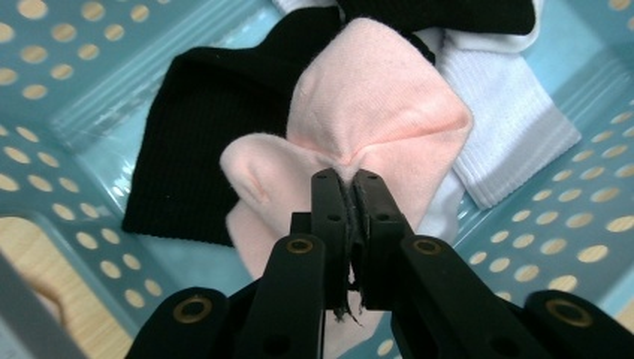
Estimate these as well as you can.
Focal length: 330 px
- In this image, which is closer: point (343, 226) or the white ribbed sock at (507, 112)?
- point (343, 226)
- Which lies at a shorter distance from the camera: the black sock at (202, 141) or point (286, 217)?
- point (286, 217)
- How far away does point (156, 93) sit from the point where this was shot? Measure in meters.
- 0.172 m
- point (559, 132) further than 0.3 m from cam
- no
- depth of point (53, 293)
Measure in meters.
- 0.164 m
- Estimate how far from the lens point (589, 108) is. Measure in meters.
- 0.187 m
